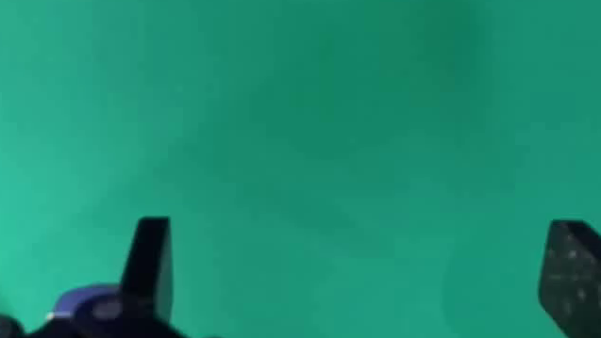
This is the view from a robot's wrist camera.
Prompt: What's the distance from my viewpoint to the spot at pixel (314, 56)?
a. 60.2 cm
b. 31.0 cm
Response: a. 60.2 cm

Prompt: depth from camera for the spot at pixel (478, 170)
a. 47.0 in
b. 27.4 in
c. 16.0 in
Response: b. 27.4 in

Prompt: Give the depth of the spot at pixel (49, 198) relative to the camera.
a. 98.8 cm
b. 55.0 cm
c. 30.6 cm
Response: b. 55.0 cm

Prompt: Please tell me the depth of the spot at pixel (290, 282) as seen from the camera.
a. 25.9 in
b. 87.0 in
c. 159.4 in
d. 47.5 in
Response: a. 25.9 in

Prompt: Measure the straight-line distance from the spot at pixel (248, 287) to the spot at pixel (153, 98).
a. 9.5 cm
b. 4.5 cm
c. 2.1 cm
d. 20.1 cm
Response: d. 20.1 cm

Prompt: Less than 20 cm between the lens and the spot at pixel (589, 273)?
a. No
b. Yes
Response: b. Yes

